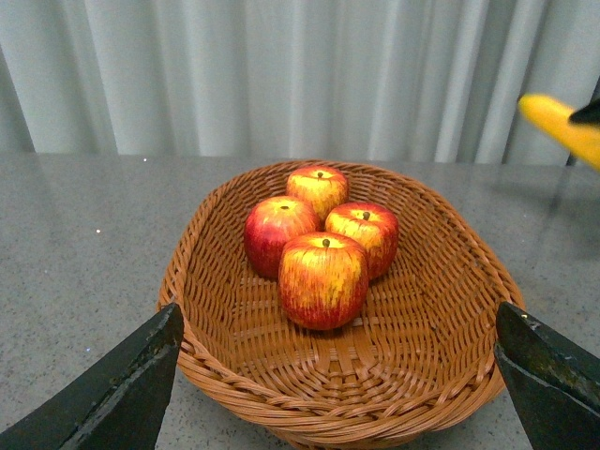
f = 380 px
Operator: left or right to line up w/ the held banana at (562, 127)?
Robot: right
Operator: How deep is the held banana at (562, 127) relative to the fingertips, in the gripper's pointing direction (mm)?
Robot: 314 mm
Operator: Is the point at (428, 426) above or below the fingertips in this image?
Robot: below
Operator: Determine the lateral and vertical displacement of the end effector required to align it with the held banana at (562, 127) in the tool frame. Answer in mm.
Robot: 269 mm to the right, 32 mm down
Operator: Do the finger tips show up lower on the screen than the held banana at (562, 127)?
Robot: yes
